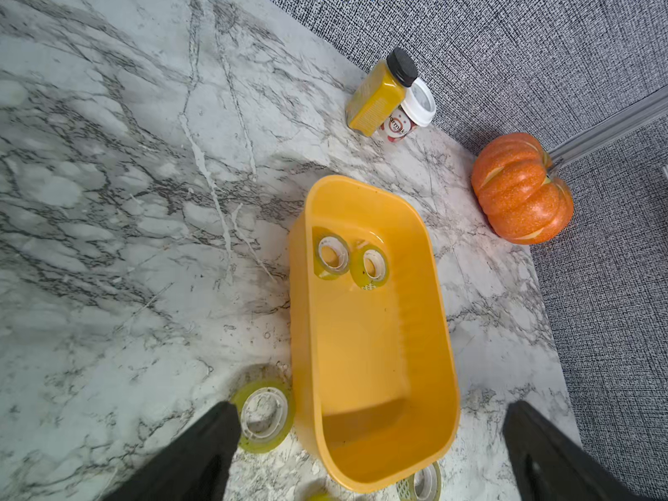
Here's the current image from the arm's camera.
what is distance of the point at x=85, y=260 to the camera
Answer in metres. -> 0.20 m, roughly.
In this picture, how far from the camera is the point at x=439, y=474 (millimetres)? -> Somewhere near 286 mm.
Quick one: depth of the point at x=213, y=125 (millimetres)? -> Looks like 284 mm.
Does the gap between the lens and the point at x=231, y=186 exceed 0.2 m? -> Yep.
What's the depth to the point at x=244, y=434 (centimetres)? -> The point at x=244, y=434 sits about 20 cm away.
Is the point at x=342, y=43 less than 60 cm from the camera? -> Yep.
